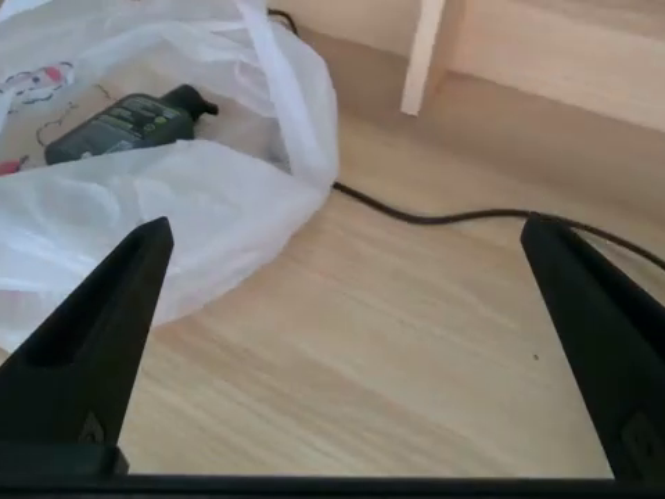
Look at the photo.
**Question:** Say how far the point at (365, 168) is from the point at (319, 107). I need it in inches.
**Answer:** 2.8

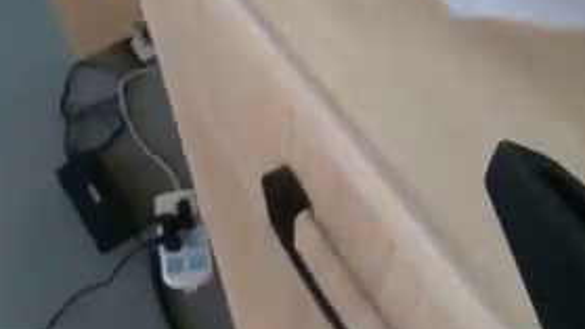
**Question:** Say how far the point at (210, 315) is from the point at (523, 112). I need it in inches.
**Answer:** 37.2

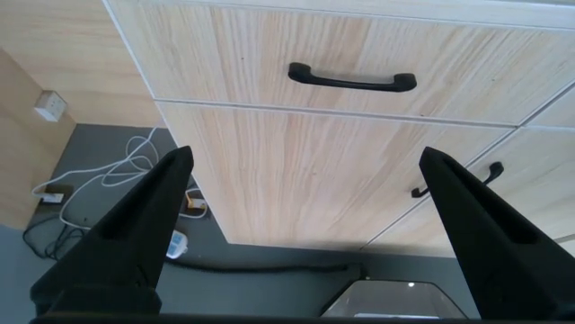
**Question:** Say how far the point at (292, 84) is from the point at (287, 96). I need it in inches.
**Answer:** 0.8

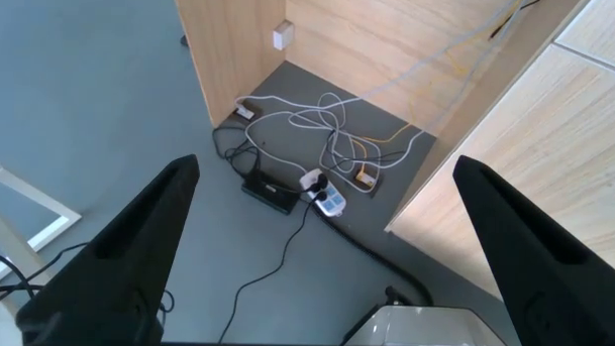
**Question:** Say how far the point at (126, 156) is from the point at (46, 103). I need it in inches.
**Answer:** 14.7

